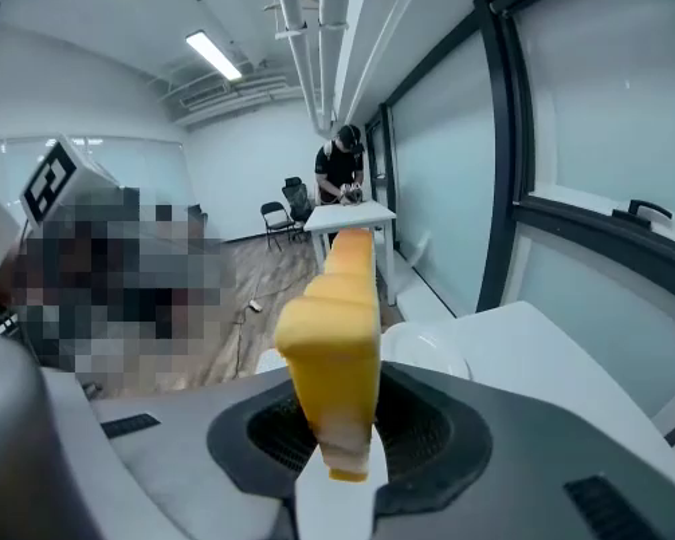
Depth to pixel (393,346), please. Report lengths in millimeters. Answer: 340 millimeters
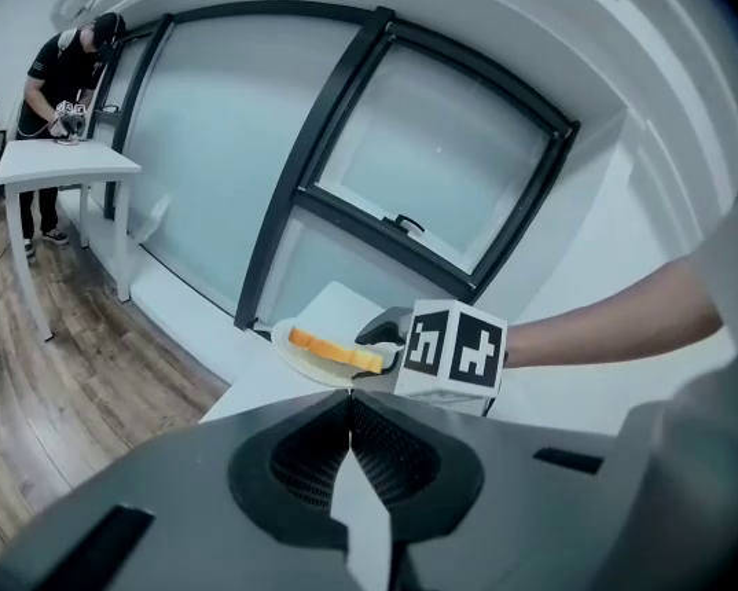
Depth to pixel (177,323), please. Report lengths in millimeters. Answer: 833 millimeters
